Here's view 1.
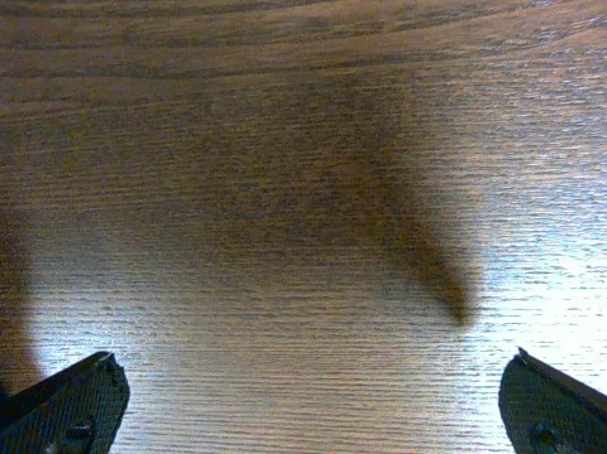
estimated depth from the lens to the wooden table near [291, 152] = 105 millimetres
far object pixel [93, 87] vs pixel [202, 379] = pixel [202, 379]
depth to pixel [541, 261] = 103 millimetres
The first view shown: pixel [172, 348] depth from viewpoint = 128 millimetres
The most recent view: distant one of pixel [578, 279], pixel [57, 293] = pixel [57, 293]
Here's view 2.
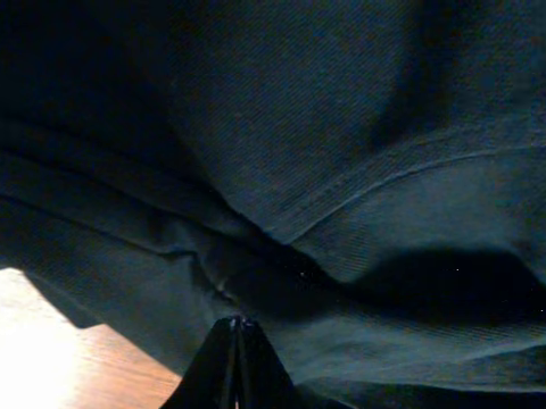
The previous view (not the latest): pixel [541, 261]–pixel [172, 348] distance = 108 millimetres
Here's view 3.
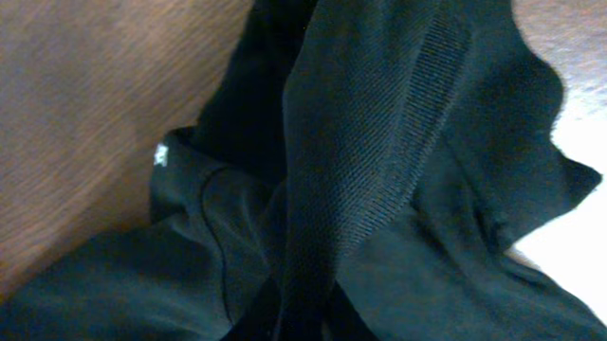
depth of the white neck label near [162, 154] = 193 millimetres
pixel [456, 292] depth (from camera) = 189 millimetres
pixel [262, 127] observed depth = 175 millimetres
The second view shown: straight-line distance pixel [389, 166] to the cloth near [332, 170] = 14 millimetres
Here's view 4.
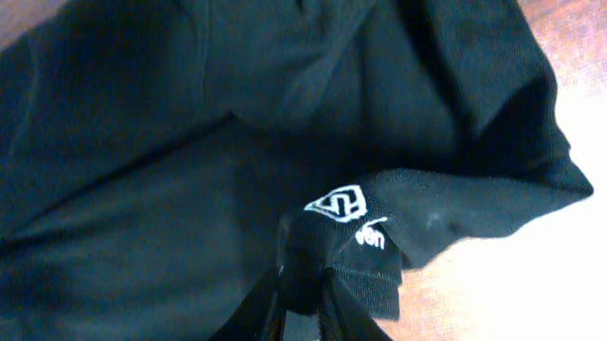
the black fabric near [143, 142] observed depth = 210 millimetres
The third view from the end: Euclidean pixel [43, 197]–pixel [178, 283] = 55 millimetres
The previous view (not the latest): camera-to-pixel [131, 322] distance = 241 millimetres
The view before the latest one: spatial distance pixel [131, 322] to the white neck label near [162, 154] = 147 millimetres
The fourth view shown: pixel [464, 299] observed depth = 183 millimetres
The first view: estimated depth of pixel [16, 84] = 111 millimetres
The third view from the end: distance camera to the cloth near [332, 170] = 102 millimetres
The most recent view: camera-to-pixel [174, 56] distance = 197 millimetres
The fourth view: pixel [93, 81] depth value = 209 millimetres
